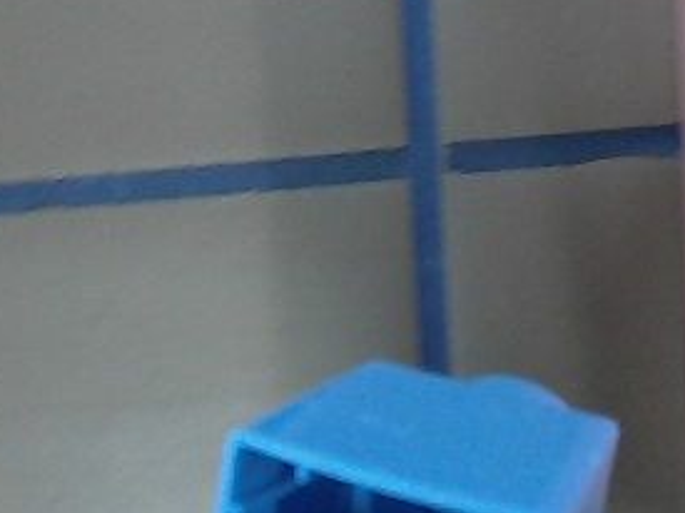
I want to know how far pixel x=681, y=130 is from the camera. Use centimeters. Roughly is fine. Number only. 35
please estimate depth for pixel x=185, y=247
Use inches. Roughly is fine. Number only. 15
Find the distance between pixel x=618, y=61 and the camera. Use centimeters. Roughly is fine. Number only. 36
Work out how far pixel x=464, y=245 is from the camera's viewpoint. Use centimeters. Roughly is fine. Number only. 36
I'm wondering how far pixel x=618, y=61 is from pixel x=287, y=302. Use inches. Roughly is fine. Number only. 5
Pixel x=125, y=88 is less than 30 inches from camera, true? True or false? true
